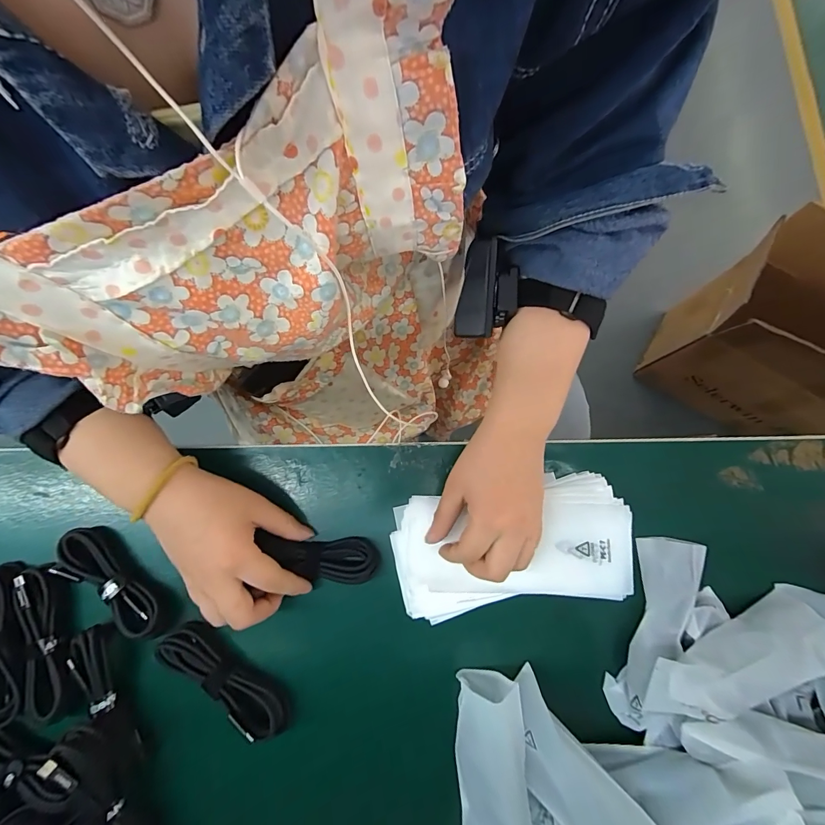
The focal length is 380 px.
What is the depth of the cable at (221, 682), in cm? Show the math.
Opposite edges: (174, 631), (284, 730)
Real span: about 11.4 cm
Span in the image = sqrt((284 - 174)^2 + (730 - 631)^2) = 148 px
Distance from the camera = focal length * real span / span in the image = 380 * 11.4 / 148 = 29.3 cm
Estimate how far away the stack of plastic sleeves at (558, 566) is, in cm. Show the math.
Opposite edges: (395, 560), (632, 531)
Real span: about 19.7 cm
Span in the image = sqrt((632 - 395)^2 + (560 - 531)^2) = 239 px
Distance from the camera = focal length * real span / span in the image = 380 * 19.7 / 239 = 31.3 cm
